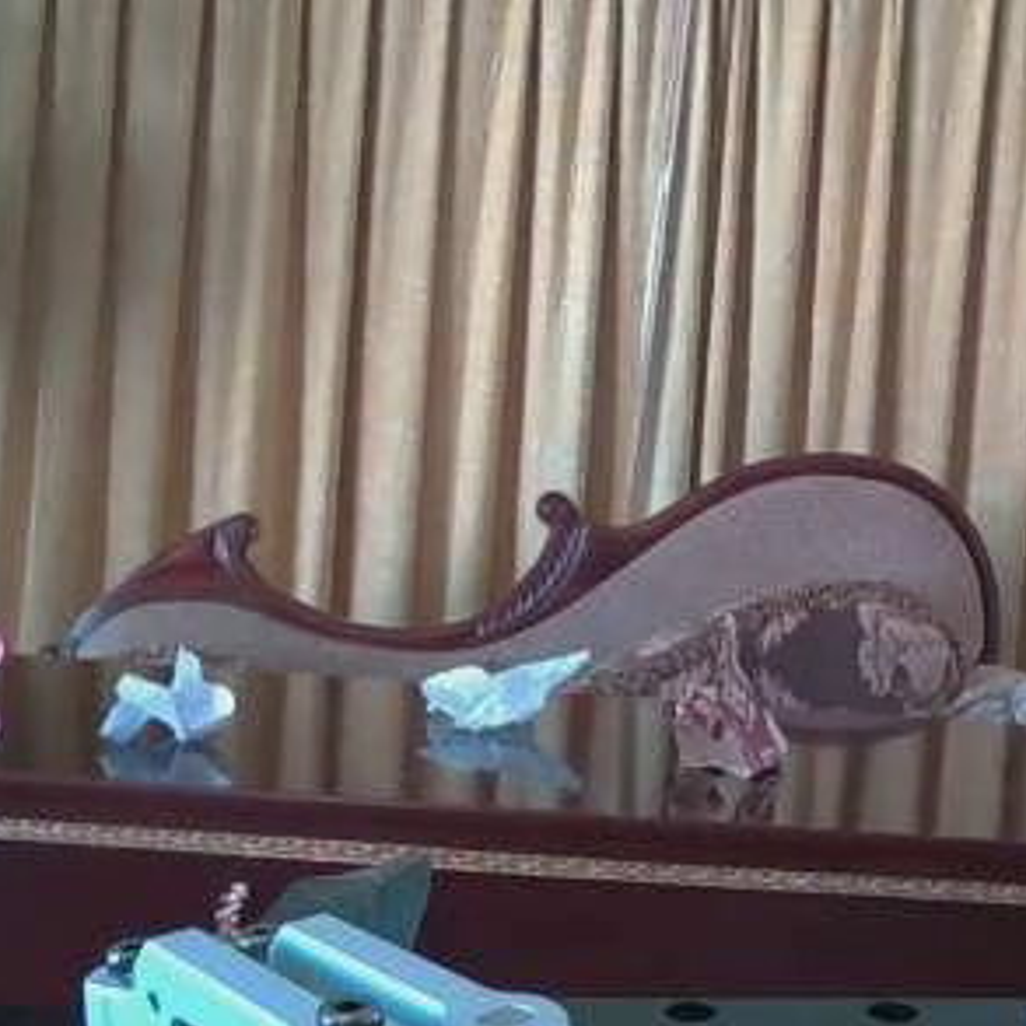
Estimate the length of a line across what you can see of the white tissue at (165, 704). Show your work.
True span ≈ 8.1 cm
Edge pixels: (102, 734), (213, 682)
Span in pixels = √((213 − 102)² + (734 − 682)²) = 123 px
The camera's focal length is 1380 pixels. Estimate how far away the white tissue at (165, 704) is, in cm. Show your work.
Distance from the camera = focal length × true span / span in pixels = 1380 × 8.1 / 123 = 90.9 cm
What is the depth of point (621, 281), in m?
2.959
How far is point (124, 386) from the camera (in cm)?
293.4
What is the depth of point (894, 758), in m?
1.089
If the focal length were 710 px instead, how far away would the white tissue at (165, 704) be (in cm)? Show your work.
Distance from the camera = focal length × true span / span in pixels = 710 × 8.1 / 123 = 46.8 cm
